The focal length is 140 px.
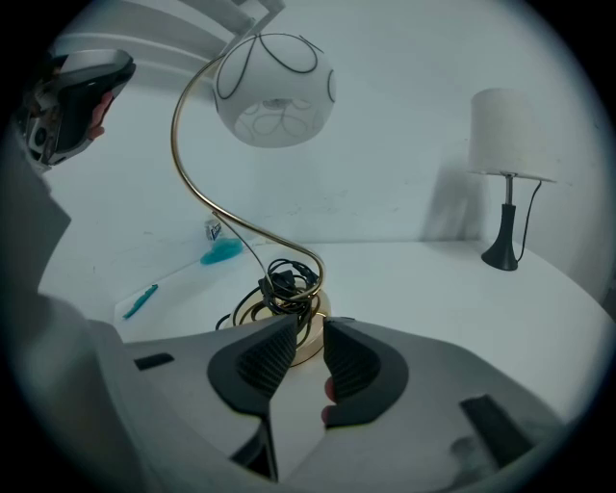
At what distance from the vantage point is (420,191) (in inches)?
13.83

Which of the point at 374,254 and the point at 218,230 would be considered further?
the point at 218,230

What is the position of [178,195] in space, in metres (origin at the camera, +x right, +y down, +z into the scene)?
(-0.531, -0.196, 0.452)

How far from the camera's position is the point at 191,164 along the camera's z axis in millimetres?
481

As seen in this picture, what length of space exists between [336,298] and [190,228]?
0.63 meters

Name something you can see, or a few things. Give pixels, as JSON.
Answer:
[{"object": "lamp", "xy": [274, 82]}]

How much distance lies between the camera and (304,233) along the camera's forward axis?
54.6 cm

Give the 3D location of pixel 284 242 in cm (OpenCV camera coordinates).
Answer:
(-2.9, -0.2, 16.5)

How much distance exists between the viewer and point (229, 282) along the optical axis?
33.7 centimetres

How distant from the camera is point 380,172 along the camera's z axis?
0.38 m

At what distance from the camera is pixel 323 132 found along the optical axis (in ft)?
1.30

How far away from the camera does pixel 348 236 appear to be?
19.09 inches

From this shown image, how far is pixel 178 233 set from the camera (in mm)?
462

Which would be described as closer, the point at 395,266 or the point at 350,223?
the point at 395,266

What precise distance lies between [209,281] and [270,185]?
1.312ft

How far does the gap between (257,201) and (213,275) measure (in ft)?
1.13

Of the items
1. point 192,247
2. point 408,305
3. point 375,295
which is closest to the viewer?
point 408,305

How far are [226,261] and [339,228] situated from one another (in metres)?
0.42
